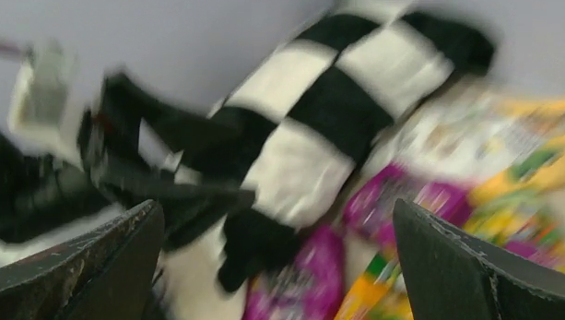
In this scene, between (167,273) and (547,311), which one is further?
(167,273)

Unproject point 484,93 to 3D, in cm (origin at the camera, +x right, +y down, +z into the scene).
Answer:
(38.2, -12.6, 74.2)

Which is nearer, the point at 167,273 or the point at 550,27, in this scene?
the point at 550,27

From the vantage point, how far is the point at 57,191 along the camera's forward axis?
302 millimetres

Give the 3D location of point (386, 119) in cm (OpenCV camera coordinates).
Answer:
(17.8, -7.0, 67.8)

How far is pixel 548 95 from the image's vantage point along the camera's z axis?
0.690m

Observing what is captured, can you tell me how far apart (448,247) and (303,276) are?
0.483 m

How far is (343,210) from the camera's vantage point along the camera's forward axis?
665 mm

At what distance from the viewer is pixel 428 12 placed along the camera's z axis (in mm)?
727

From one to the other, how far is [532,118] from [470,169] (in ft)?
0.495

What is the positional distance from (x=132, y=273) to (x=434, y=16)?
74.8cm

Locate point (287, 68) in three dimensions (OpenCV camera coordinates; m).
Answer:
(0.008, -0.155, 0.677)

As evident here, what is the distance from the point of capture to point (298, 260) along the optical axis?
22.71 inches

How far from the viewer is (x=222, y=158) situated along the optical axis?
2.050 feet

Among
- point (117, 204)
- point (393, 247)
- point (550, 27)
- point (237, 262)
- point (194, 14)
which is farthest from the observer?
point (194, 14)

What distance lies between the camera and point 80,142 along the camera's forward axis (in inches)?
11.10

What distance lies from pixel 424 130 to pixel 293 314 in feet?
1.224

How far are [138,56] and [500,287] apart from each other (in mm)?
803

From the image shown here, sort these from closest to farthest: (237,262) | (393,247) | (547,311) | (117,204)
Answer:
(547,311) → (117,204) → (393,247) → (237,262)

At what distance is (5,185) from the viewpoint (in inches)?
11.68

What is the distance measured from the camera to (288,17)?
0.925 meters

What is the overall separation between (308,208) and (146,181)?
344 millimetres

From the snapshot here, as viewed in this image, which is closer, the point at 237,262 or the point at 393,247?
the point at 393,247
